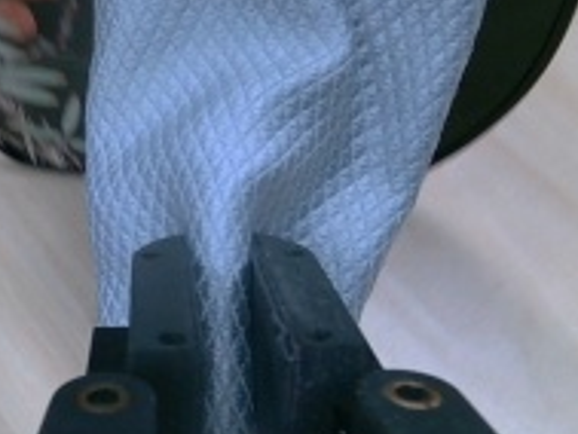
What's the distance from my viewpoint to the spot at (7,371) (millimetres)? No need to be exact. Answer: approximately 198 mm
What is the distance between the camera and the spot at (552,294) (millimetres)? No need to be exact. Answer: approximately 220 mm
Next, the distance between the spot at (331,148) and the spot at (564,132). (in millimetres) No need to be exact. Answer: approximately 160 mm
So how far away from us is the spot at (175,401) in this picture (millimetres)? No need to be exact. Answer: approximately 76 mm
